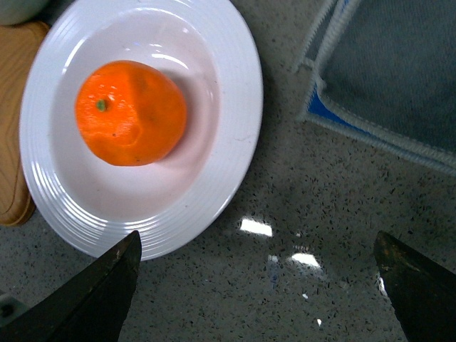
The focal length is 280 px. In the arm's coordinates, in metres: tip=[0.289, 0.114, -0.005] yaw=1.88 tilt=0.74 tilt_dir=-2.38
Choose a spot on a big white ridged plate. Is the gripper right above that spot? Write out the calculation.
Big white ridged plate: pixel (197, 40)
Spot straight below the gripper: (295, 224)
Offset right in the picture ≈ -0.063 m
Offset up in the picture ≈ 0.131 m
Picture right, in the arm's axes = (cos(yaw), sin(yaw)) = (cos(1.88), sin(1.88)) = (-0.304, 0.953)
Picture up, in the arm's axes = (-sin(yaw), cos(yaw)) = (-0.953, -0.304)
Move = offset right × picture right + offset up × picture up = -0.063 × (-0.304, 0.953) + 0.131 × (-0.953, -0.304) = (-0.106, -0.100) m
New position = tip + move = (0.289, 0.114) + (-0.106, -0.100) = (0.183, 0.014) m
Length of the move = √((-0.106)² + (-0.100)²) = 0.146 m
Lined up (within 0.02 m)? 0.146 ≥ 0.02, so no
